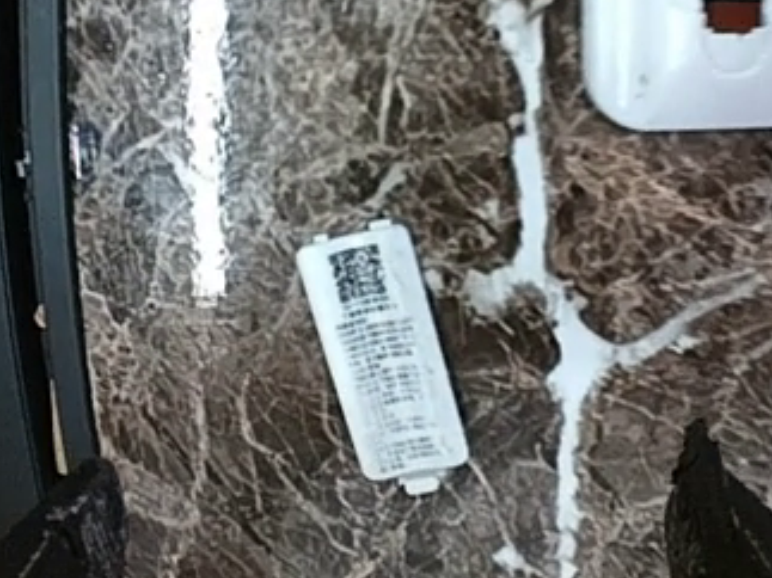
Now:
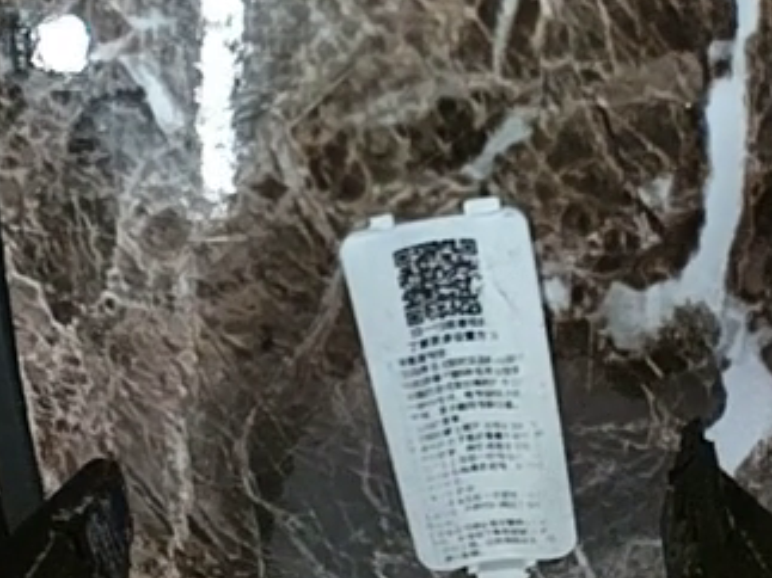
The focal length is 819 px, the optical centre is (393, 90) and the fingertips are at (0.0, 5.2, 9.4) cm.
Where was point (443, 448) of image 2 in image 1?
[370, 387]
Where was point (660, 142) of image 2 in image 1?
[486, 178]
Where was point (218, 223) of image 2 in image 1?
[221, 246]
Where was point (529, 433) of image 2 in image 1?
[424, 372]
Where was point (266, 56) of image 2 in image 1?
[245, 141]
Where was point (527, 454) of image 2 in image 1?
[425, 388]
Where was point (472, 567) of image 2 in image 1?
[400, 478]
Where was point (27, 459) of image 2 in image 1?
[90, 430]
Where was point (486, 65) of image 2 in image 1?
[375, 139]
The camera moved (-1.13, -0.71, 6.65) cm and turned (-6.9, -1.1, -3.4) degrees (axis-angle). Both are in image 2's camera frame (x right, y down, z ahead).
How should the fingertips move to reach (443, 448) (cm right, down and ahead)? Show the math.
In image 1: (370, 387)
Lens distortion: large, but it has little effect on this depth
With the camera's turn undone = (370, 387) rotated by (6.9, 1.1, 3.4) degrees = (372, 278)
Shift in y = 278 - 448 = -170 px
Pixels from centre = 278 - 90 = 188 px
Depth = (focal length * move down - pixels from centre * move ahead) / shift = (819 * (-0.71) - 188 * 6.65) / (-170) = (-581.49 - 1250.2) / (-170) = -1831.69 / (-170) = 10.8 cm
Right of the camera ~ 0.7 cm
Down from the camera ~ 5.1 cm
Offset = (right, down, depth) - fingertips = (0.7, 5.1, 10.8) - (0.0, 5.2, 9.4) = (0.7, -0.1, 1.4) cm
Between the fingers? maybe
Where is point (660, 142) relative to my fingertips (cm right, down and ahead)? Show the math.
In image 1: (486, 178)
Lens distortion: small
With the camera's turn undone = (486, 178) rotated by (6.9, 1.1, 3.4) degrees = (499, 85)
Shift in x = 499 - 660 = -161 px
Pixels from centre = 499 - 393 = 106 px
Depth = (focal length * move right - pixels from centre * move ahead) / shift = (819 * (-1.13) - 106 * 6.65) / (-161) = (-925.47 - 704.9) / (-161) = -1630.37 / (-161) = 10.1 cm
Right of the camera = (x - centre x) * depth / focal length = (660 - 393) * 10.1 / 819 = 3.3 cm
Down from the camera = (y - centre y) * depth / focal length = (142 - 90) * 10.1 / 819 = 0.6 cm
Offset = (right, down, depth) - fingertips = (3.3, 0.6, 10.1) - (0.0, 5.2, 9.4) = (3.3, -4.6, 0.7) cm
Between the fingers? no
